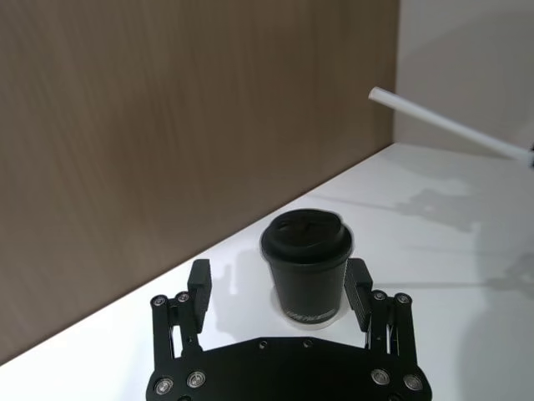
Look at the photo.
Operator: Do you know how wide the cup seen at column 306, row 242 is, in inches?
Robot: 3.0 in
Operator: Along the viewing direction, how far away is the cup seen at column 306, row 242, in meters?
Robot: 0.281 m
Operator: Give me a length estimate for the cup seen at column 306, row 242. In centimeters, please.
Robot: 11.5 cm
